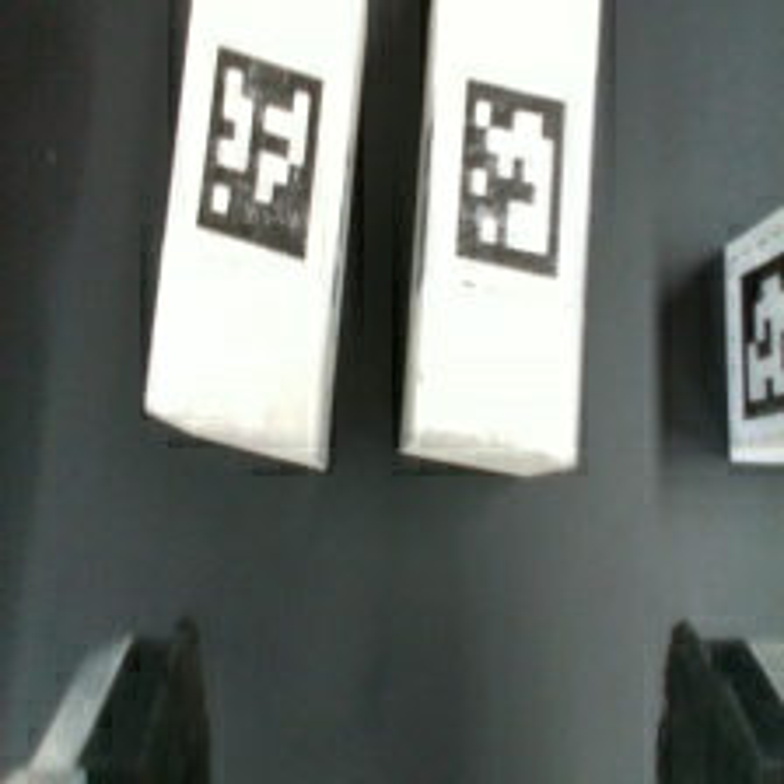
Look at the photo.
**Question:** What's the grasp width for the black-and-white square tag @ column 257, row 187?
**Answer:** 1.9 cm.

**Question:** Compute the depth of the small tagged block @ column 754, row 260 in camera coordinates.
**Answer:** 12.8 cm.

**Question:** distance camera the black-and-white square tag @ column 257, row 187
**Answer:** 10.0 cm.

